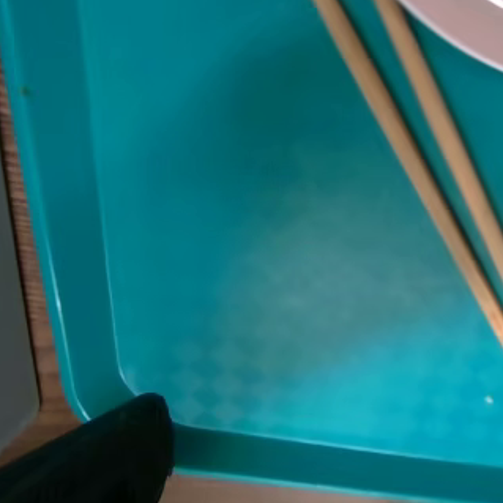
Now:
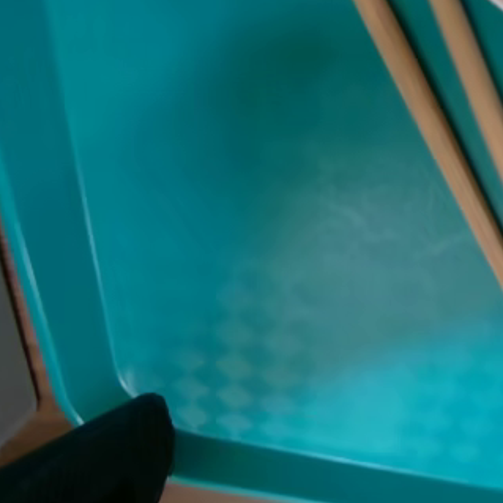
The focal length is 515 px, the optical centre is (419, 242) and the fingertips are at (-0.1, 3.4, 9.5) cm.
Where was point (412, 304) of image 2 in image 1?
[385, 291]
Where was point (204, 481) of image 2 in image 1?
[198, 470]
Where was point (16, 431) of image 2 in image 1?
[20, 432]
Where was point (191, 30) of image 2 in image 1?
[200, 58]
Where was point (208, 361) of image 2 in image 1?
[205, 354]
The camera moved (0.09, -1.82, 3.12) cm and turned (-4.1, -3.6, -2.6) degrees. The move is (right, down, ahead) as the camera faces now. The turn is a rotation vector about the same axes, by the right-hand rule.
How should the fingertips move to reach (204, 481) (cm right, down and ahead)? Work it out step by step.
Same point in image 1: (198, 470)
Lens distortion: small
With the camera's turn undone = (198, 470) rotated by (4.1, 3.6, 2.6) degrees = (232, 413)
Disparity in y = 413 − 481 = -68 px
Pixels from centre = 413 − 242 = 171 px
Depth = (focal length × move down − pixels from centre × move ahead) ÷ disparity = (515 × (-1.82) − 171 × 3.12) ÷ (-68) = (-937.3 − 533.52) ÷ (-68) = -1470.82 ÷ (-68) = 21.6 cm
Right of the camera = (x − centre x) × depth ÷ focal length = (204 − 419) × 21.6 ÷ 515 = -9.0 cm
Down from the camera = (y − centre y) × depth ÷ focal length = (481 − 242) × 21.6 ÷ 515 = 10.0 cm
From the fingertips = (right, down, depth) − fingertips = (-9.0, 10.0, 21.6) − (-0.1, 3.4, 9.5) = (-8.9, 6.6, 12.1) cm
Between the fingers? no
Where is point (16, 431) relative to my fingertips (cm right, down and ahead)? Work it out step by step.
Same point in image 1: (20, 432)
Lens distortion: small
With the camera's turn undone = (20, 432) rotated by (4.1, 3.6, 2.6) degrees = (70, 368)
Disparity in y = 368 − 431 = -63 px
Pixels from centre = 368 − 242 = 126 px
Depth = (focal length × move down − pixels from centre × move ahead) ÷ disparity = (515 × (-1.82) − 126 × 3.12) ÷ (-63) = (-937.3 − 393.12) ÷ (-63) = -1330.42 ÷ (-63) = 21.1 cm
Right of the camera ≈ -16.8 cm
Down from the camera ≈ 7.9 cm
From the fingertips = (right, down, depth) − fingertips = (-16.8, 7.9, 21.1) − (-0.1, 3.4, 9.5) = (-16.7, 4.5, 11.6) cm
Between the fingers? no
